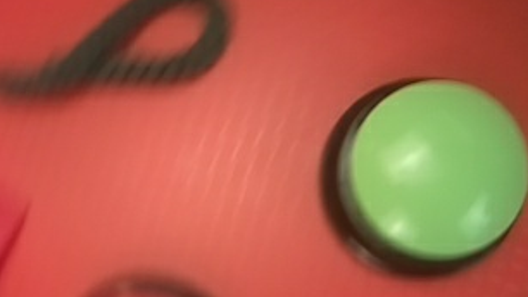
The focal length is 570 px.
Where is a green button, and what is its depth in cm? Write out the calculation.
Pixel: (435, 163)
Edges: (435, 80), (435, 259)
Span in pixels = 259 − 80 = 179 px
Physical span ≈ 7.4 cm
Depth = focal length × physical span ÷ span in pixels = 570 × 7.4 ÷ 179 = 23.6 cm
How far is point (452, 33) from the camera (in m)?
0.27
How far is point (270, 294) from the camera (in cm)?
26.3
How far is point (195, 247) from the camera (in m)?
0.27
